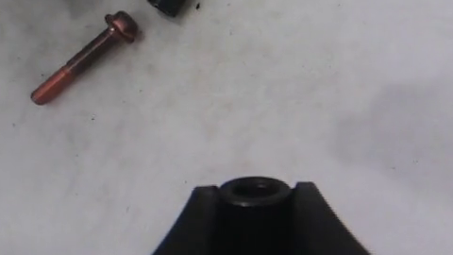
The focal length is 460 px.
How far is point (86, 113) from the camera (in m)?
0.26
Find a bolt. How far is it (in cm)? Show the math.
Pixel: (123, 29)
Endpoints: (44, 104), (131, 17)
Apparent size = sqrt((131 - 44)^2 + (104 - 17)^2) = 123 px
Real size ≈ 7.0 cm
Distance from the camera = focal length * real size / apparent size = 460 * 7.0 / 123 = 26.2 cm
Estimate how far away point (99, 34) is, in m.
0.26
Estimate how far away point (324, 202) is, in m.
0.10
